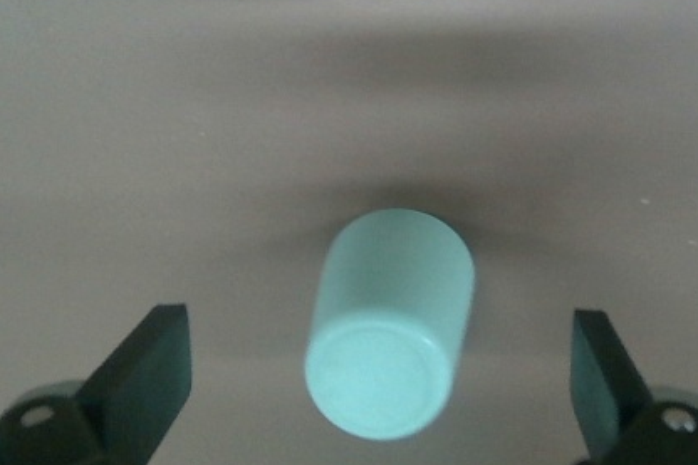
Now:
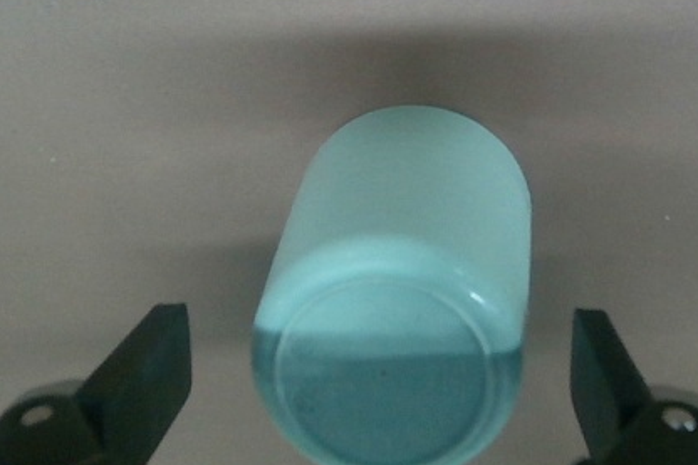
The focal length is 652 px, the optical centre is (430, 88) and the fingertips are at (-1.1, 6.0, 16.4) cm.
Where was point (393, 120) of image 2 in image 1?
[385, 220]
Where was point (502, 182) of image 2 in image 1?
[451, 263]
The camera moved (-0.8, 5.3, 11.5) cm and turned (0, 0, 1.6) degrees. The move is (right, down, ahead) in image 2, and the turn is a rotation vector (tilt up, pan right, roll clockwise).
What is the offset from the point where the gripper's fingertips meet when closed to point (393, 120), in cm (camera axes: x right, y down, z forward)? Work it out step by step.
Match in image 1: (385, 220)
Lens distortion: small
With the camera's turn undone = (385, 220) rotated by (0, 0, -1.6) degrees = (389, 221)
Parallax in y = 221 − 120 = 101 px
Pixels from centre = 221 − 88 = 133 px
Depth = (focal length × move down − pixels from centre × move ahead) / parallax = (652 × 5.3 − 133 × 11.5) / 101 = (3455.6 − 1529.5) / 101 = 1926.1 / 101 = 19.1 cm
Right of the camera = (x − centre x) × depth / focal length = (393 − 430) × 19.1 / 652 = -1.1 cm
Down from the camera = (y − centre y) × depth / focal length = (120 − 88) × 19.1 / 652 = 0.9 cm
From the fingertips = (right, down, depth) − fingertips = (-1.1, 0.9, 19.1) − (-1.1, 6.0, 16.4) = (0.0, -5.1, 2.7) cm
Between the fingers? no
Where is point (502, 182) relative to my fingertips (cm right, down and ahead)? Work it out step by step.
Match in image 1: (451, 263)
Lens distortion: small
With the camera's turn undone = (451, 263) rotated by (0, 0, -1.6) degrees = (456, 262)
Parallax in y = 262 − 182 = 80 px
Pixels from centre = 262 − 88 = 174 px
Depth = (focal length × move down − pixels from centre × move ahead) / parallax = (652 × 5.3 − 174 × 11.5) / 80 = (3455.6 − 2001) / 80 = 1454.6 / 80 = 18.2 cm
Right of the camera = (x − centre x) × depth / focal length = (502 − 430) × 18.2 / 652 = 2.0 cm
Down from the camera = (y − centre y) × depth / focal length = (182 − 88) × 18.2 / 652 = 2.6 cm
From the fingertips = (right, down, depth) − fingertips = (2.0, 2.6, 18.2) − (-1.1, 6.0, 16.4) = (3.1, -3.4, 1.8) cm
Between the fingers? no
